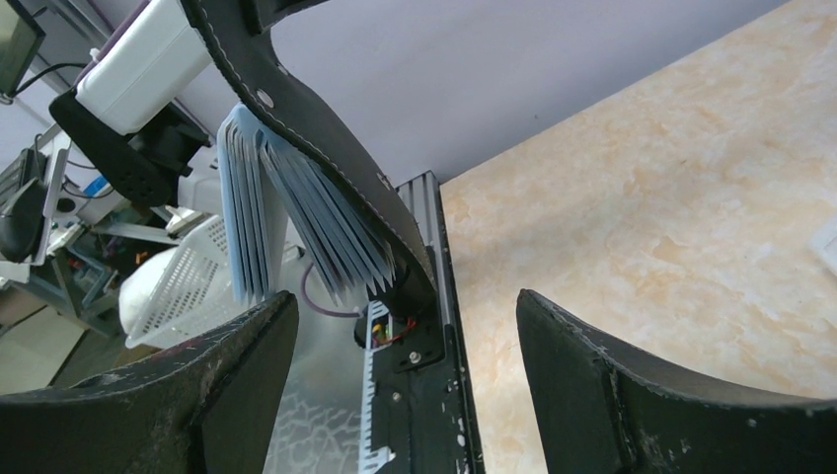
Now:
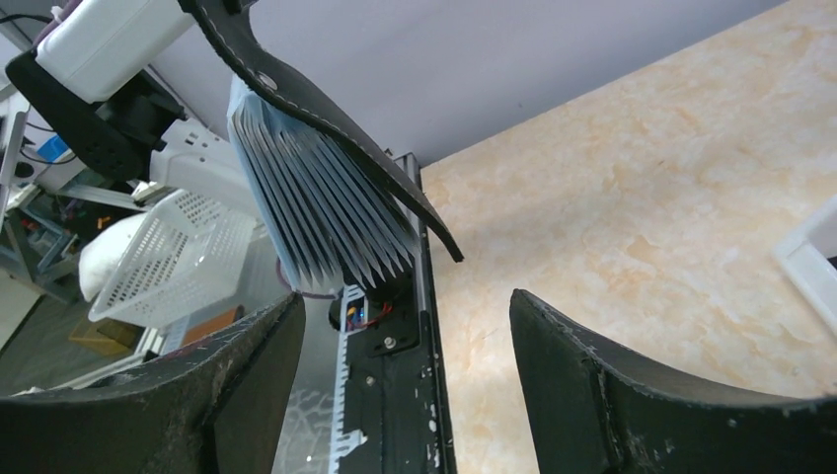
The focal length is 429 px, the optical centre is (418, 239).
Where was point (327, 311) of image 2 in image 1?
[352, 329]
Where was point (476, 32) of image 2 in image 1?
[487, 48]
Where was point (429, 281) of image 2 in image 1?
[453, 295]
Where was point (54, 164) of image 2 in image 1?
[94, 198]
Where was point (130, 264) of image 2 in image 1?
[164, 292]
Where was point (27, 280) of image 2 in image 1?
[72, 316]
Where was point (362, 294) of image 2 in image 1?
[386, 311]
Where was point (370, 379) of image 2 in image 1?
[396, 395]
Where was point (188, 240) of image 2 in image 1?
[218, 267]
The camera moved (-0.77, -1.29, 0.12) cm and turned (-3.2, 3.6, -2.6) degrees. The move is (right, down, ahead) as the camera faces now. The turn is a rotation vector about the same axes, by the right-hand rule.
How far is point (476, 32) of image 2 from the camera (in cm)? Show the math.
In image 1: (487, 48)
Lens distortion: small
Without the rotation = (487, 48) rotated by (3.2, -3.6, 2.6) degrees = (470, 23)
Parallax in y = 23 - 32 = -9 px, too small to triangulate
Depth by eye: about 65.3 cm
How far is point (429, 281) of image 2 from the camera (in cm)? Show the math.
In image 1: (453, 295)
Lens distortion: small
Without the rotation = (453, 295) rotated by (3.2, -3.6, 2.6) degrees = (424, 272)
Parallax in y = 272 - 281 = -9 px, too small to triangulate
Depth by eye: about 57.5 cm
